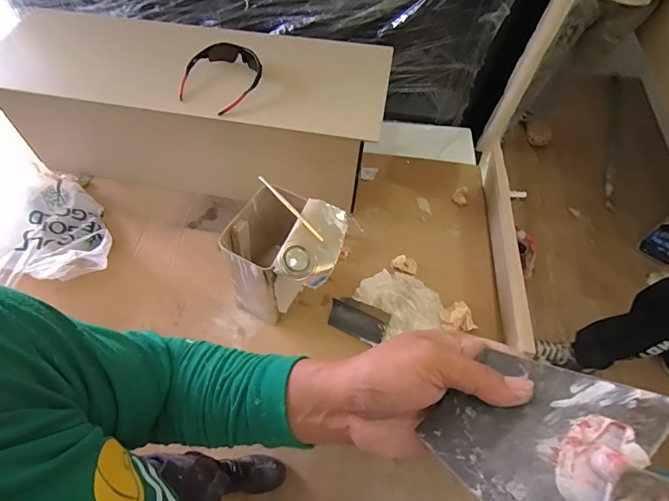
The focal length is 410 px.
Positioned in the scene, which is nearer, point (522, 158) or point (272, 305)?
point (272, 305)

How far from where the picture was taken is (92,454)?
228 mm

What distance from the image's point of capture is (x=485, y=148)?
4.169 ft

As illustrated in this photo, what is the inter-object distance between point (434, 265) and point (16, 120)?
106.2 cm

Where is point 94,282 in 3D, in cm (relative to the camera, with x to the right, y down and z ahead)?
(-51.7, 6.8, 84.9)

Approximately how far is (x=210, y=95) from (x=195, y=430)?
652 millimetres

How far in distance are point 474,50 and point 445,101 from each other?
6.95 inches

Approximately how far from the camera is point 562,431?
255 millimetres

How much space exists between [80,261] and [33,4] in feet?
2.81

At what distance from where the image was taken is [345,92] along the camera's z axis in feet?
2.56

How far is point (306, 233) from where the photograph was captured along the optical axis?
697 millimetres

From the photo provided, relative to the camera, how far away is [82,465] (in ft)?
0.72

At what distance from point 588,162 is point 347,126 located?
6.463 ft

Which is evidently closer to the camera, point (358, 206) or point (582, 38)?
point (358, 206)

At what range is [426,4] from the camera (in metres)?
0.90

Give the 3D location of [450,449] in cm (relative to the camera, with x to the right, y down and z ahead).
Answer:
(7.2, 12.4, 27.1)

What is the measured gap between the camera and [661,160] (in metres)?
2.23

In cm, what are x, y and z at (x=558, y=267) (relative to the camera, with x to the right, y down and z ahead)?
(103.3, 7.7, 202.7)

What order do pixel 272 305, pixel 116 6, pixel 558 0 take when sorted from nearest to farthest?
1. pixel 272 305
2. pixel 558 0
3. pixel 116 6

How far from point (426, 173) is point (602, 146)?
163.9cm

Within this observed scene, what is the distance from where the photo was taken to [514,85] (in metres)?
1.11

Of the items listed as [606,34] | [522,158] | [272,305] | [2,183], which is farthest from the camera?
[522,158]

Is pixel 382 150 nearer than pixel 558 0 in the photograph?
No
